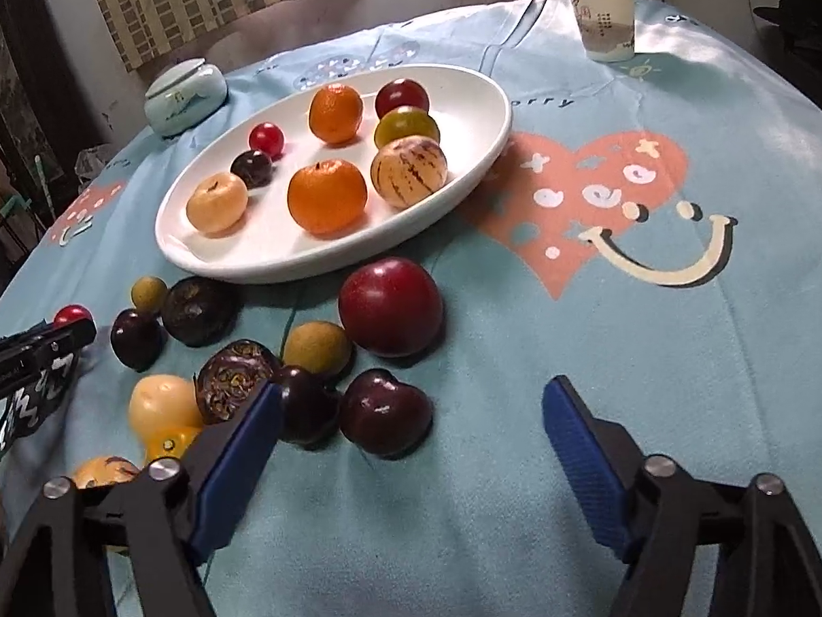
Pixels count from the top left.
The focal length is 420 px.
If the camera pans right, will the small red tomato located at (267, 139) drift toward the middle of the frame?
no

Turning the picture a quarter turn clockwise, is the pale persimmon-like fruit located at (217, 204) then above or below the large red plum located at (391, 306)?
above

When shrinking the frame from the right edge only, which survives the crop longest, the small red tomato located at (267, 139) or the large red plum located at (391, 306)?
the small red tomato

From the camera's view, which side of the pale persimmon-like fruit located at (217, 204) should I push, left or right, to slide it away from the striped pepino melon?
right

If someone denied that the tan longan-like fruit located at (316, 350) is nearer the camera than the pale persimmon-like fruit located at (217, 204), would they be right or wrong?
wrong

